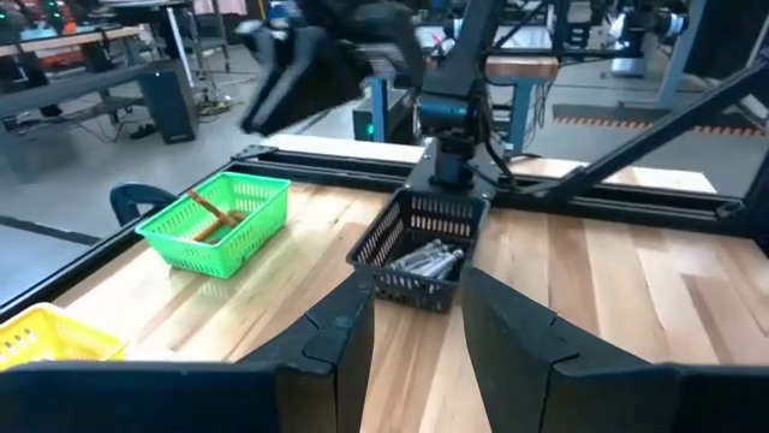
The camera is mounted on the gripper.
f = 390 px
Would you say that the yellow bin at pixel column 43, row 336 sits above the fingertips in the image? no
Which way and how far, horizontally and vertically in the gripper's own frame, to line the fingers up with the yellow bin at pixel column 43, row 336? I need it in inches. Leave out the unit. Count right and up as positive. [-11.8, -5.8]
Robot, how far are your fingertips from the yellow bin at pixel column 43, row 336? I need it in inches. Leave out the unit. 14.9
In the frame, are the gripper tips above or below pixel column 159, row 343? above
